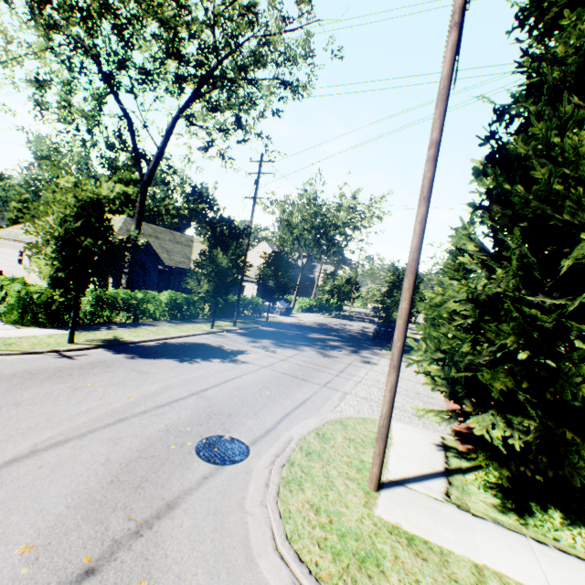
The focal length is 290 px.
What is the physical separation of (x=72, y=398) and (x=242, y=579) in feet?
19.7

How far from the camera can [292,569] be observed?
149 inches

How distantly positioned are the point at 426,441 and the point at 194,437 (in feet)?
19.6

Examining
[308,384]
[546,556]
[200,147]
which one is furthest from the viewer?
[200,147]

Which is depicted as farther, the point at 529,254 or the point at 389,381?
the point at 529,254

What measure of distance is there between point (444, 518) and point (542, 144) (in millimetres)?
6869

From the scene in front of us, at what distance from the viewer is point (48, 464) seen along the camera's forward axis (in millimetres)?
4883

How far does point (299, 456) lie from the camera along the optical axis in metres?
6.18

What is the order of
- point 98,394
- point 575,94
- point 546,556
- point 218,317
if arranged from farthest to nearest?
point 218,317
point 98,394
point 575,94
point 546,556

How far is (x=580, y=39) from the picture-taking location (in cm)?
519

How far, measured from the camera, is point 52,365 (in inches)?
351

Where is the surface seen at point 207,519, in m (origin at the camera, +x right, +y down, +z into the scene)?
(-1.26, 3.36, 4.33)

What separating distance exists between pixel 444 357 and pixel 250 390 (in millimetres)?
5962

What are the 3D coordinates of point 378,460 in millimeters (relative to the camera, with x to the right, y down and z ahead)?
(1610, 3127, 5453)

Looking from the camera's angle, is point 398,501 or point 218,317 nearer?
point 398,501

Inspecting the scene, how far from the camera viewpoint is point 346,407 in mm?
9469

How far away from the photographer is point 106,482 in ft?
15.5

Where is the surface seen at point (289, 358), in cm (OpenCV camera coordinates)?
(-16, 327, 1445)

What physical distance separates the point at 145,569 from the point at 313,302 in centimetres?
4083

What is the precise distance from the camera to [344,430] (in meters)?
7.66

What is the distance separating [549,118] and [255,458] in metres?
8.79

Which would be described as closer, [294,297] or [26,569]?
[26,569]

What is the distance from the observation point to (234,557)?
383 cm
